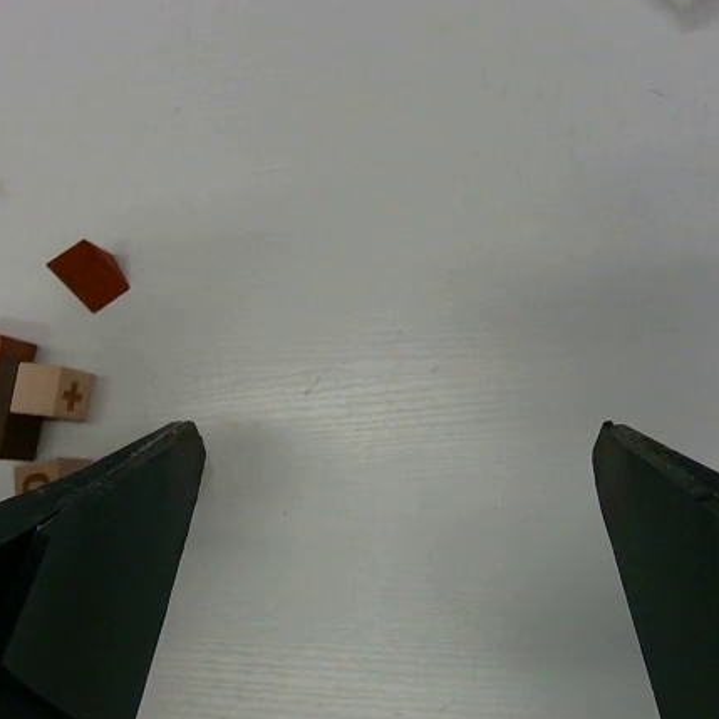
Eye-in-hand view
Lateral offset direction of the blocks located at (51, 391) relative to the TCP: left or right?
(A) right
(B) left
(B) left
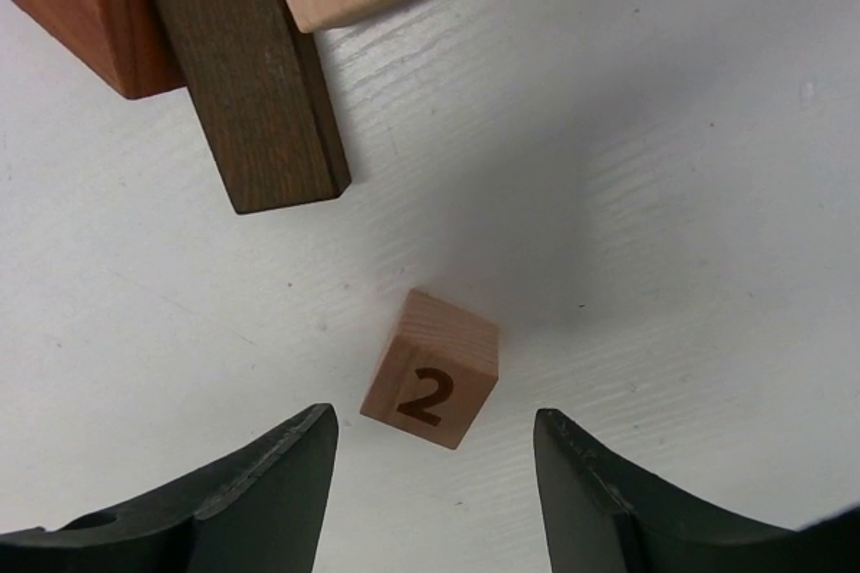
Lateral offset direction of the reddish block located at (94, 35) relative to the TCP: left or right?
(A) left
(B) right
(A) left
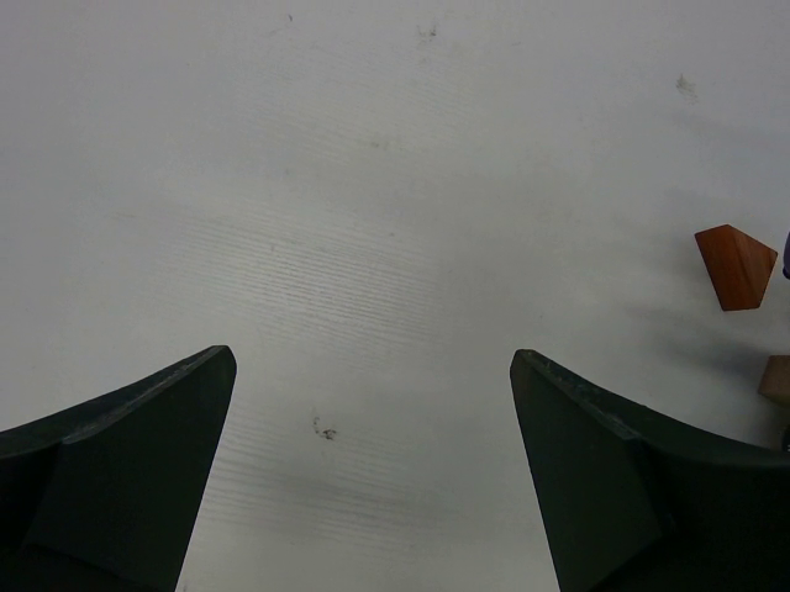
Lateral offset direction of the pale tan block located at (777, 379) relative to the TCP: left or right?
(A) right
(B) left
(A) right
